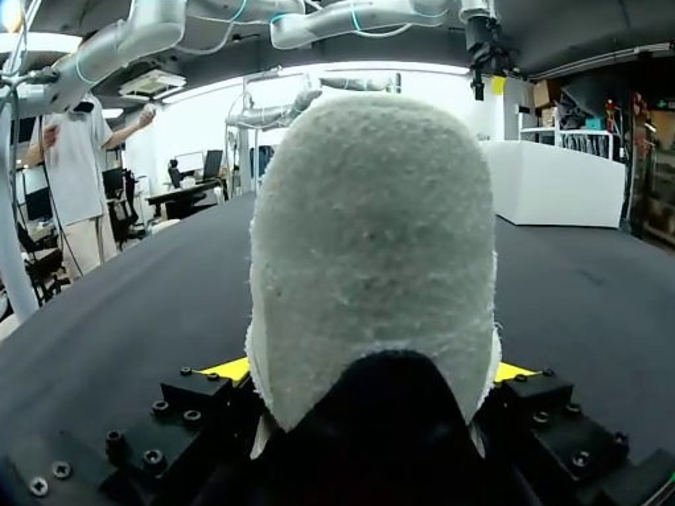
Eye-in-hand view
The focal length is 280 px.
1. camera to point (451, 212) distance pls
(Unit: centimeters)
6.1 cm
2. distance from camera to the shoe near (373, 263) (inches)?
2.4 in
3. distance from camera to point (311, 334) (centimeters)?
6.5 cm
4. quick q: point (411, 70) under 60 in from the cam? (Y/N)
N
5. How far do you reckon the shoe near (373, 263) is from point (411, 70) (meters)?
5.040 m
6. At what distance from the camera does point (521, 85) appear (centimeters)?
349.2 cm
